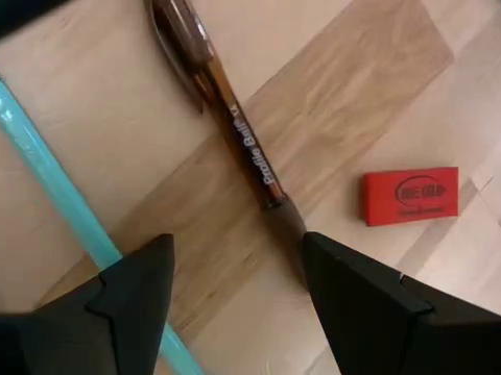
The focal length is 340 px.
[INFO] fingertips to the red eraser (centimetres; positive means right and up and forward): 6.6, 1.0, 2.2
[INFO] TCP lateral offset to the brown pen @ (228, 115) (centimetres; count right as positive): -0.4
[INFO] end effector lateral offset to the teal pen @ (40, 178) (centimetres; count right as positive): -5.7
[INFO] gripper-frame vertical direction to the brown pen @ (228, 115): up
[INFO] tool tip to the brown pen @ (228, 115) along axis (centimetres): 1.2
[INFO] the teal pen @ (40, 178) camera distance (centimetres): 9.4
